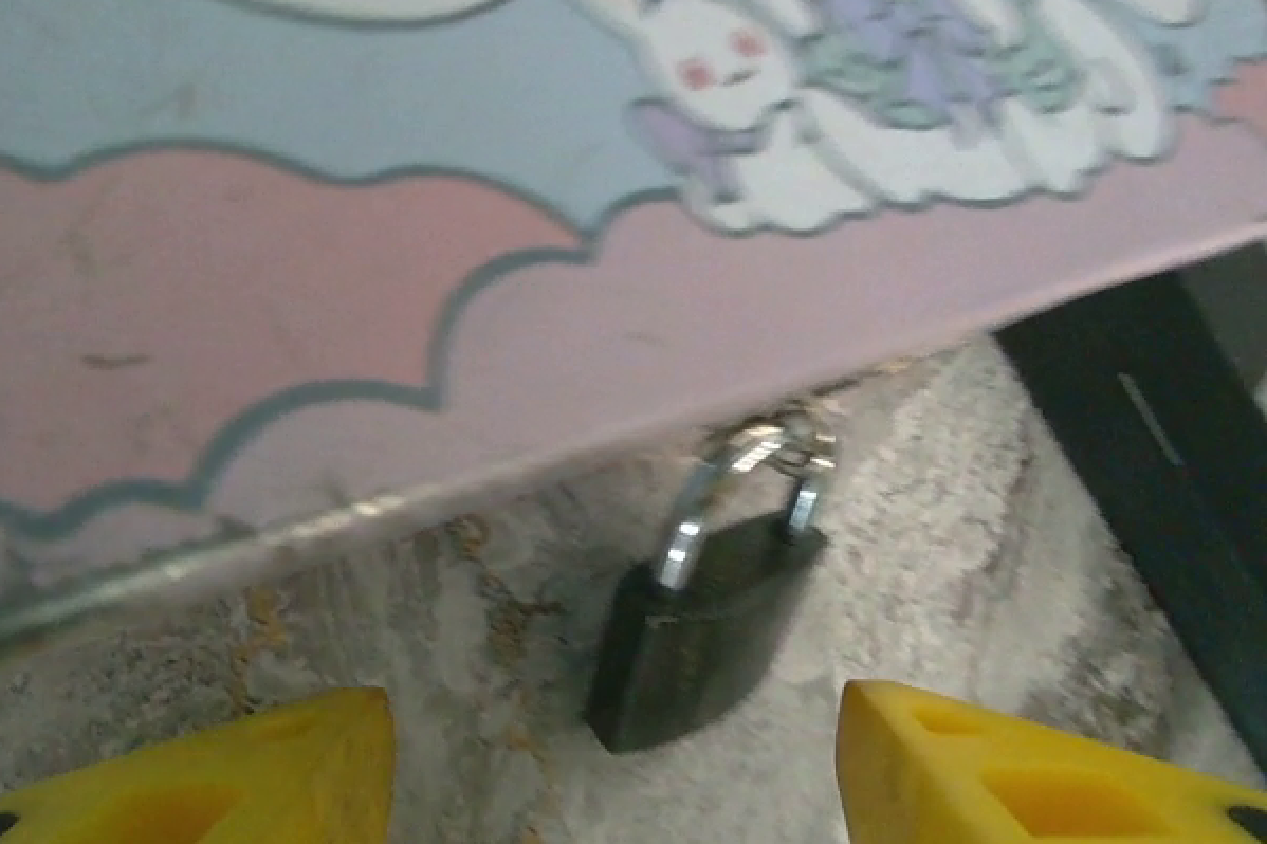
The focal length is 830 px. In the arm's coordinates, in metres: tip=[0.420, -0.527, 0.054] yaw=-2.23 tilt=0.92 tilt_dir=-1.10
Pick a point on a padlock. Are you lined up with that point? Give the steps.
Padlock: pixel (701, 616)
Spot straight below the gripper: (520, 729)
Error right in the image ≈ 0.012 m
Error up in the image ≈ 0.013 m
Image right, in the arm's axes = (cos(yaw), sin(yaw)) = (cos(-2.23), sin(-2.23)) = (-0.612, -0.790)
Image up, in the arm's axes = (-sin(yaw), cos(yaw)) = (0.790, -0.612)
Move = error right * image right + error up * image up = 0.012 * (-0.612, -0.790) + 0.013 * (0.790, -0.612) = (0.003, -0.017) m
Target = tip + move = (0.420, -0.527) + (0.003, -0.017) = (0.423, -0.544) m
Distance to move = sqrt(0.003^2 + (-0.017)^2) = 0.017 m
Lined up (within 0.02 m)? 0.017 < 0.02, so yes
